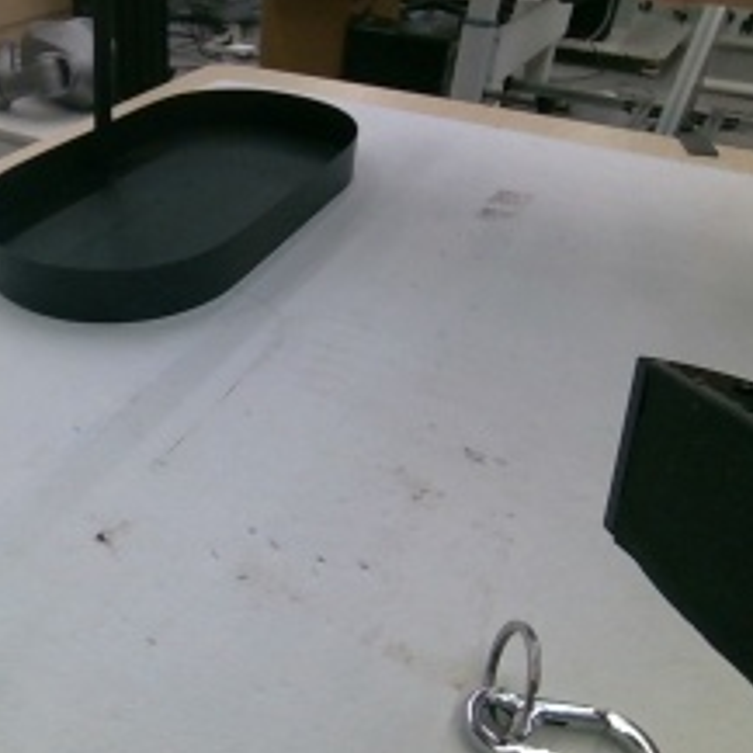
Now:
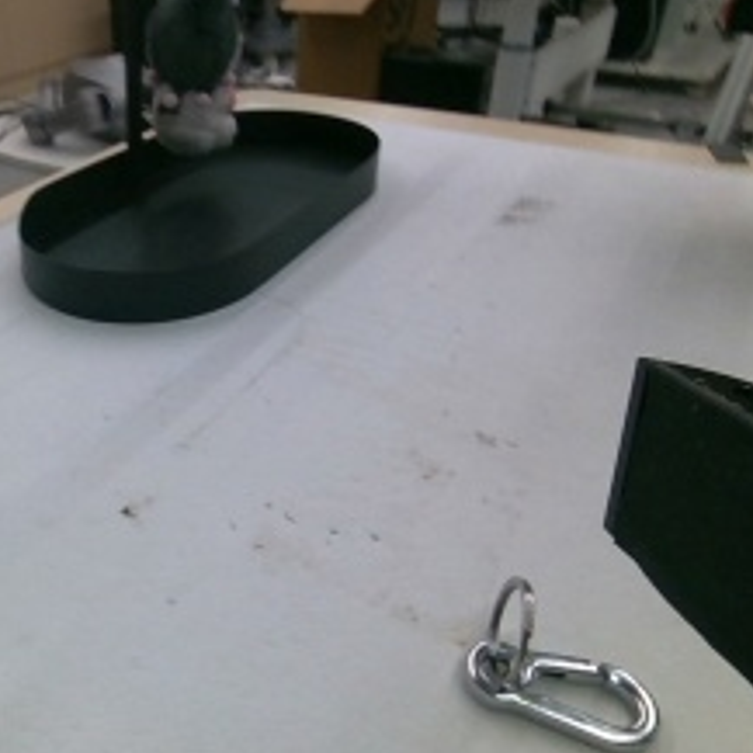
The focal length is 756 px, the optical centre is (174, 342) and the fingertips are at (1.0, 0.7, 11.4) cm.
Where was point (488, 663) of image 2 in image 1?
[487, 711]
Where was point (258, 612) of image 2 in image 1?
[244, 652]
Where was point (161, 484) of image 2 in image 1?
[137, 505]
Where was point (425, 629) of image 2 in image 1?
[419, 671]
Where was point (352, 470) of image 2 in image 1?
[337, 490]
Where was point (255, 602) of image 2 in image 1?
[240, 640]
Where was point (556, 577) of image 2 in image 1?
[552, 610]
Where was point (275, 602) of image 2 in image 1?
[262, 640]
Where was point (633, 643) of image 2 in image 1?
[630, 683]
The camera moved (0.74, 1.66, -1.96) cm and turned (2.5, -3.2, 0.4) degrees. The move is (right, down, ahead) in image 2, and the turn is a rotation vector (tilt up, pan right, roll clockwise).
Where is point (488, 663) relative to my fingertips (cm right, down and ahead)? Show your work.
Same point in image 1: (487, 711)
Lens distortion: small
With the camera's turn undone = (487, 711) rotated by (-2.5, 3.2, -0.4) degrees = (549, 761)
Disparity in y = 761 - 663 = 98 px
Pixels from centre = 761 - 342 = 419 px
Depth = (focal length × move down - pixels from centre × move ahead) / disparity = (756 × 1.66 - 419 × (-1.96)) / 98 = (1254.96 - (-821.24)) / 98 = 2076.2 / 98 = 21.2 cm
Right of the camera = (x - centre x) × depth / focal length = (488 - 174) × 21.2 / 756 = 8.8 cm
Down from the camera = (y - centre y) × depth / focal length = (663 - 342) × 21.2 / 756 = 9.0 cm
Offset = (right, down, depth) - fingertips = (8.8, 9.0, 21.2) - (1.0, 0.7, 11.4) = (7.8, 8.3, 9.8) cm
Between the fingers? no
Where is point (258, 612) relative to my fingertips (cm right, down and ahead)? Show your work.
Same point in image 1: (244, 652)
Lens distortion: small
With the camera's turn undone = (244, 652) rotated by (-2.5, 3.2, -0.4) degrees = (291, 693)
Disparity in y = 693 - 612 = 81 px
Pixels from centre = 693 - 342 = 351 px
Depth = (focal length × move down - pixels from centre × move ahead) / disparity = (756 × 1.66 - 351 × (-1.96)) / 81 = (1254.96 - (-687.96)) / 81 = 1942.92 / 81 = 24.0 cm
Right of the camera = (x - centre x) × depth / focal length = (258 - 174) × 24.0 / 756 = 2.7 cm
Down from the camera = (y - centre y) × depth / focal length = (612 - 342) × 24.0 / 756 = 8.6 cm
Offset = (right, down, depth) - fingertips = (2.7, 8.6, 24.0) - (1.0, 0.7, 11.4) = (1.7, 7.9, 12.6) cm
Between the fingers? no
